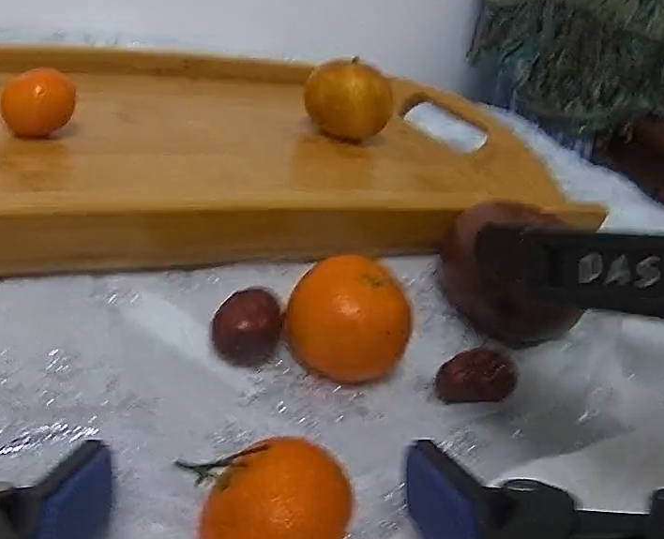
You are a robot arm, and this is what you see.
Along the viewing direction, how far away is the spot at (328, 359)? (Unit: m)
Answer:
0.221
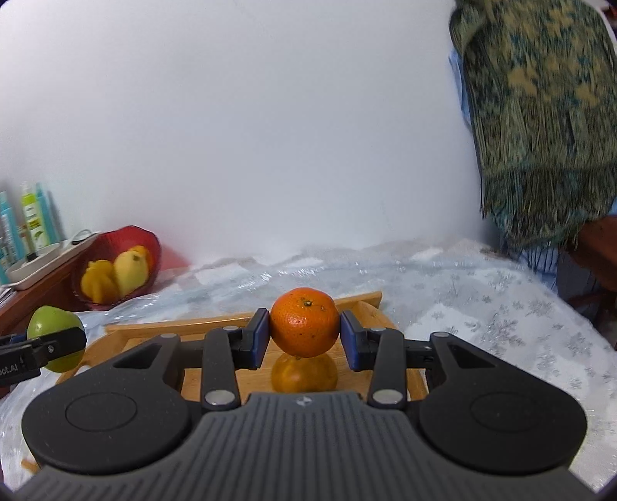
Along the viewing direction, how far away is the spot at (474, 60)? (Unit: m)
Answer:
0.419
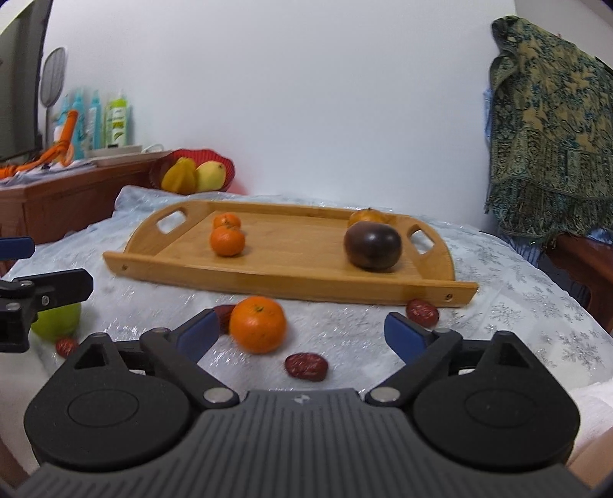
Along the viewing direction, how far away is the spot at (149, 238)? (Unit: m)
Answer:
0.306
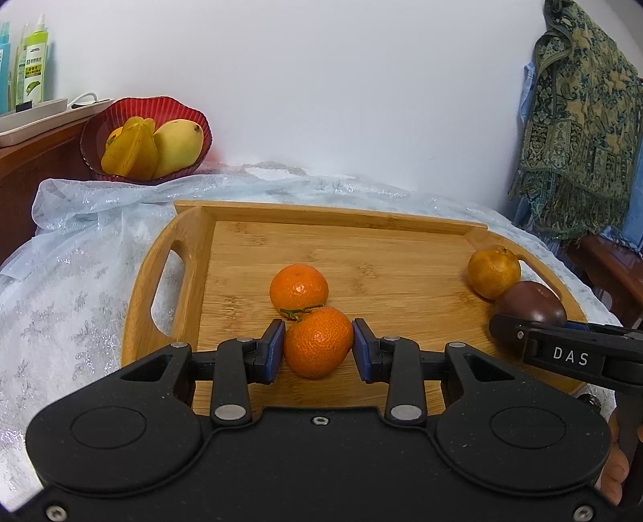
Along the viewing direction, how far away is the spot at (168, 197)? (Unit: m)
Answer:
0.308
